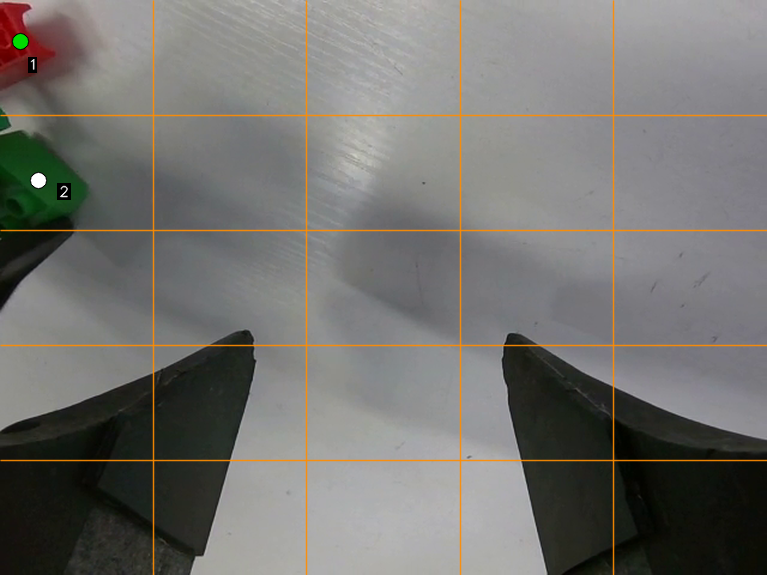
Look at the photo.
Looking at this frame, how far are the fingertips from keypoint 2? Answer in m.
0.140

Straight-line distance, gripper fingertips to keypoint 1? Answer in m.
0.149

